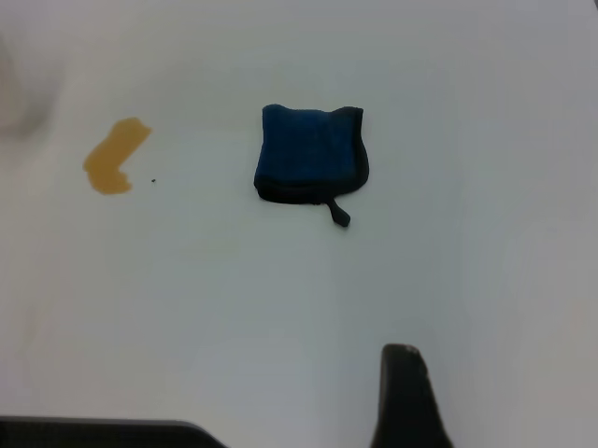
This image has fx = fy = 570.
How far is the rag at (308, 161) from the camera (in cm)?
58.6
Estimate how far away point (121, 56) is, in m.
0.704
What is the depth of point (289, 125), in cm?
61.5
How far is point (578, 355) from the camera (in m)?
0.475
